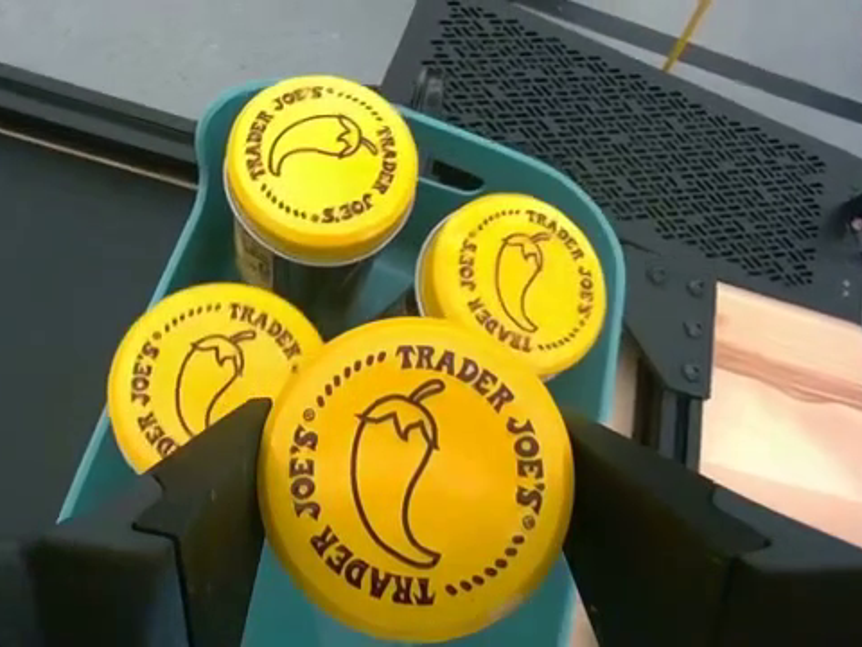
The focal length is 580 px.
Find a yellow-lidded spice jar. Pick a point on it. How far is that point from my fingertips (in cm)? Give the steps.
Where the fingertips would meet: pixel (419, 424), depth ≈ 10.9 cm
Yellow-lidded spice jar: pixel (322, 151), depth ≈ 14.5 cm
Forward = object depth - fingertip depth = 14.5 - 10.9 = 3.6 cm
Right of the fingertips ≈ -2.1 cm
Down from the fingertips ≈ -6.2 cm
Distance = √(forward² + right² + down²) = √(3.6² + (-2.1)² + (-6.2)²) = 7.5 cm
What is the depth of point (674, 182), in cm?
64.4
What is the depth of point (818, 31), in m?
1.581
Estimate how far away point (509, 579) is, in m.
0.078
